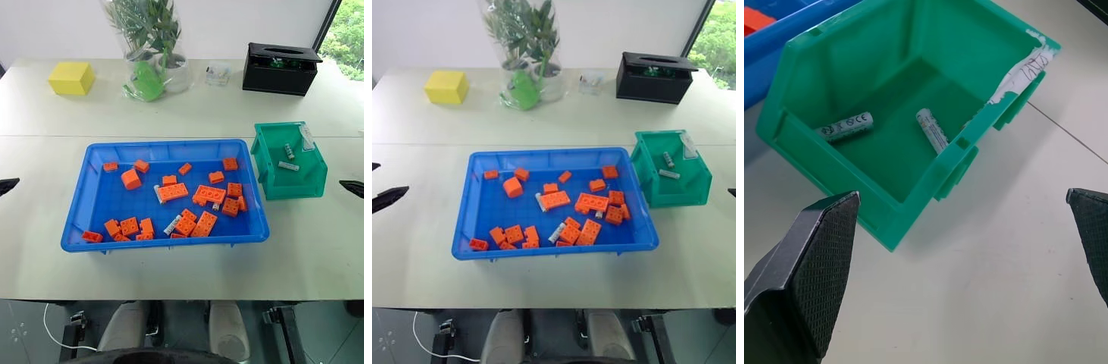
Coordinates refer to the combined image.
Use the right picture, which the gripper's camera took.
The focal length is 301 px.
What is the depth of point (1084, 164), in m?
0.295
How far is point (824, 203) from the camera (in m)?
0.085
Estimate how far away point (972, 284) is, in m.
0.213
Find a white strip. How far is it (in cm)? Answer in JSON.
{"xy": [1024, 72], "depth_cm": 22.5}
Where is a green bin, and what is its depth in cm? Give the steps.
Location: (809, 151)
Endpoints: (827, 19), (978, 151)
Apparent size = √((978 - 827)² + (151 - 19)²) = 201 px
Actual size ≈ 13.7 cm
Distance = focal length · actual size / apparent size = 301 · 13.7 / 201 = 20.5 cm
